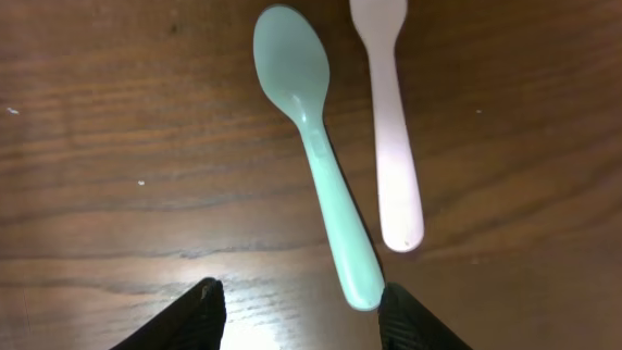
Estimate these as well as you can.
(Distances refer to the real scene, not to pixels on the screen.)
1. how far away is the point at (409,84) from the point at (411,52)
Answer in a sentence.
The Euclidean distance from the point at (411,52) to the point at (409,84) measures 0.6 inches.
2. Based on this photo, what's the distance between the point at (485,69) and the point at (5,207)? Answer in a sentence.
distance from the point at (485,69) to the point at (5,207) is roughly 9.9 inches
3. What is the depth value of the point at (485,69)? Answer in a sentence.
The distance from the camera to the point at (485,69) is 7.2 inches.
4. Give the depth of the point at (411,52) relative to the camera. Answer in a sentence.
The camera sees the point at (411,52) at a depth of 7.0 inches.
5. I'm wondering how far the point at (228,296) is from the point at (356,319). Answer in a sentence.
Measured in 3D, the distance from the point at (356,319) to the point at (228,296) is 2.8 inches.
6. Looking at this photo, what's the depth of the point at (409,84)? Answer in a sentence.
The estimated depth of the point at (409,84) from the camera is 7.1 inches.
